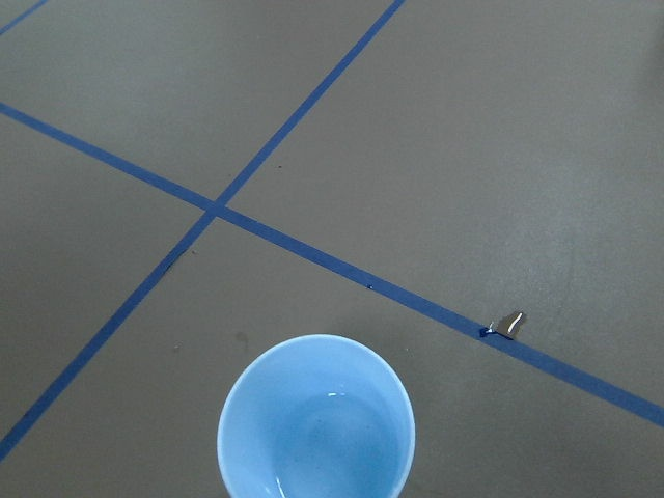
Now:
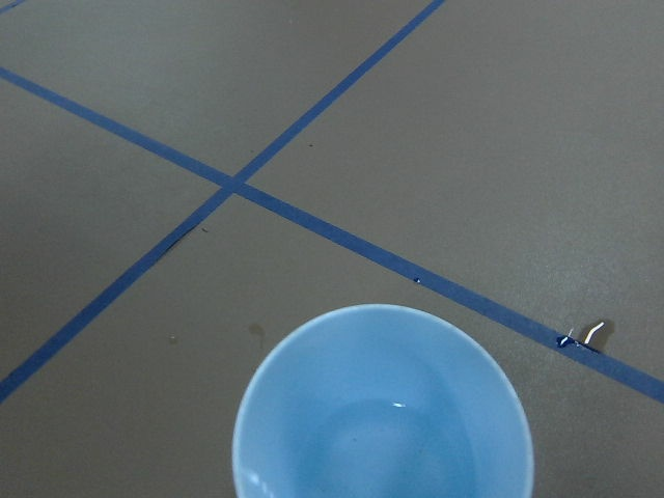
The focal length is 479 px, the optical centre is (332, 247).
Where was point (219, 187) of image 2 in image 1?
[203, 211]
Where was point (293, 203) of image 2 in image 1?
[266, 223]
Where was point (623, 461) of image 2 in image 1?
[523, 424]
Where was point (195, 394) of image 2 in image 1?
[197, 393]
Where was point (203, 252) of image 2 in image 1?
[194, 272]
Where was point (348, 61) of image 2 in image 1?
[310, 78]
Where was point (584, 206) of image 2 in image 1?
[510, 211]
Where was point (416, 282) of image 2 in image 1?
[369, 289]
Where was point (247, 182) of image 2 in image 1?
[227, 205]
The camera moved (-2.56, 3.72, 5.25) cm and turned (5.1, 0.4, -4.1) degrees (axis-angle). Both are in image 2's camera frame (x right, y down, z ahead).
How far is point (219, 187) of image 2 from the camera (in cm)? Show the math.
Same point in image 1: (203, 211)
Lens distortion: small
Corrected for the turn = (203, 211) rotated by (-5.1, -0.4, 4.1) degrees = (201, 244)
Shift in y = 244 − 187 = 57 px
Pixels from centre = 244 − 247 = -3 px
Depth = (focal length × move down − pixels from centre × move ahead) / shift = (479 × 3.72 − (-3) × 5.25) / 57 = (1781.88 − (-15.75)) / 57 = 1797.63 / 57 = 31.5 cm
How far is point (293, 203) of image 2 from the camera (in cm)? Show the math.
Same point in image 1: (266, 223)
Lens distortion: small
Corrected for the turn = (266, 223) rotated by (-5.1, -0.4, 4.1) degrees = (263, 261)
Shift in y = 261 − 203 = 58 px
Pixels from centre = 261 − 247 = 14 px
Depth = (focal length × move down − pixels from centre × move ahead) / shift = (479 × 3.72 − 14 × 5.25) / 58 = (1781.88 − 73.5) / 58 = 1708.38 / 58 = 29.5 cm
